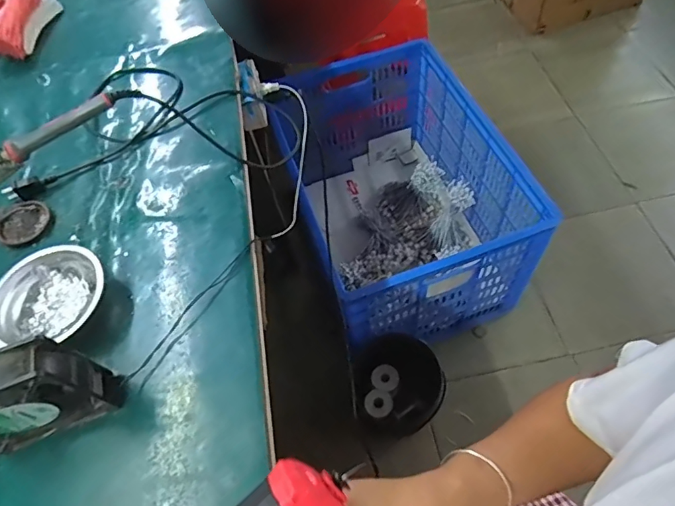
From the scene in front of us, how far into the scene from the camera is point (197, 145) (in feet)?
2.148

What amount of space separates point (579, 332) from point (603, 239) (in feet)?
0.927

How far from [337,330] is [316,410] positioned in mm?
214

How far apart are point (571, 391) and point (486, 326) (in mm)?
845

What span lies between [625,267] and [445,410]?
646 mm

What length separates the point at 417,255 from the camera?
4.165 ft

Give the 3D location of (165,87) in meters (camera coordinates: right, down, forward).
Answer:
(-0.270, -0.262, 0.751)

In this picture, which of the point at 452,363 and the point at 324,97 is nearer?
the point at 452,363

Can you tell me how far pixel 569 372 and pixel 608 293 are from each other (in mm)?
303

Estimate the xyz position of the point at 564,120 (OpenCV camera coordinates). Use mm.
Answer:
(790, -460, 1574)

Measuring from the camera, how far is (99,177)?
667 mm

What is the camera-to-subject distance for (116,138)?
68.7 cm

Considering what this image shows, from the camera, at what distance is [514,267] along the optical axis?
1001mm

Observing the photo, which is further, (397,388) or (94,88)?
(397,388)

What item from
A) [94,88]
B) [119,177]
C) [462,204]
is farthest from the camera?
[462,204]

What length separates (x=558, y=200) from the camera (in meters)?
1.708

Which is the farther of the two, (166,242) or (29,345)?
(166,242)

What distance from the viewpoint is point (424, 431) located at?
108.3 centimetres

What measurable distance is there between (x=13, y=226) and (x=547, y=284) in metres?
1.292

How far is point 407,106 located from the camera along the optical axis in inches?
54.69

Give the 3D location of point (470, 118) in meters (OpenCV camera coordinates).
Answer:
(0.323, -0.325, 1.106)

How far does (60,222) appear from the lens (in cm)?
63.4

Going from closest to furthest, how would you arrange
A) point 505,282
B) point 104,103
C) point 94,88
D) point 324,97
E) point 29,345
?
point 29,345 < point 104,103 < point 94,88 < point 505,282 < point 324,97
